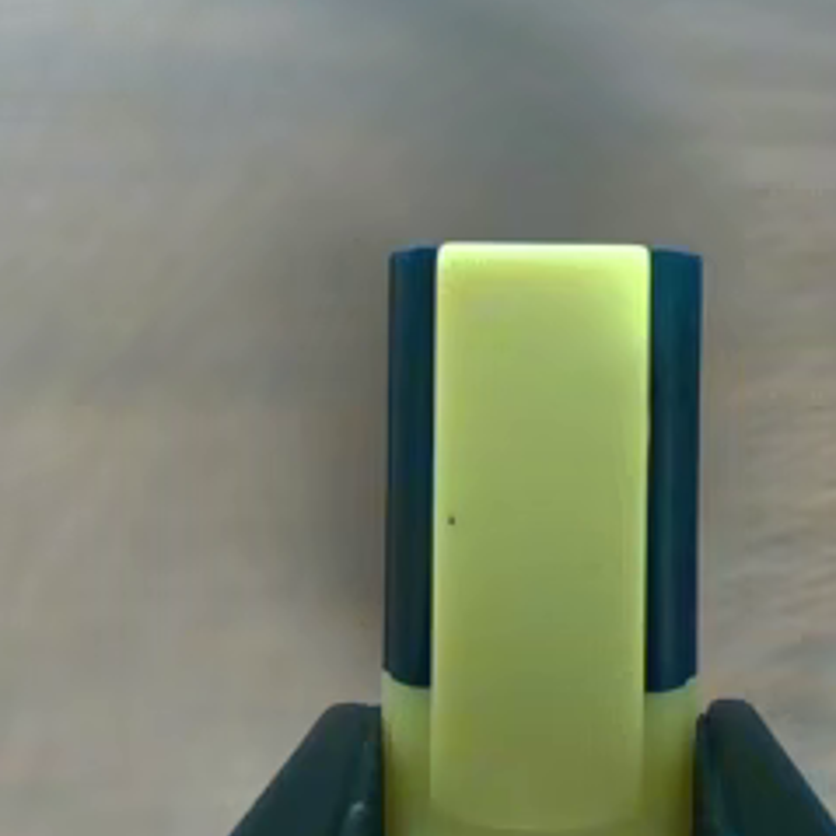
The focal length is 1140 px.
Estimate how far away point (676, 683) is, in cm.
8.3
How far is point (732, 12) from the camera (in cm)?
26.7
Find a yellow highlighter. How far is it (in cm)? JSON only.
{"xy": [540, 701], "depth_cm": 8.2}
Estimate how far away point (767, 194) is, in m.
0.253
